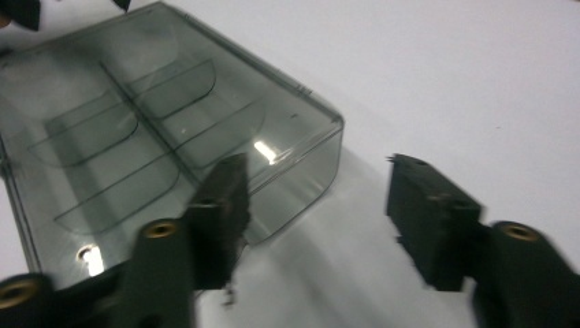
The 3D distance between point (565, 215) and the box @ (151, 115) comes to 25 centimetres.
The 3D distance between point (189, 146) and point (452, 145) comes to 16 centimetres.
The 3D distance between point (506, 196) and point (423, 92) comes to 9 centimetres.
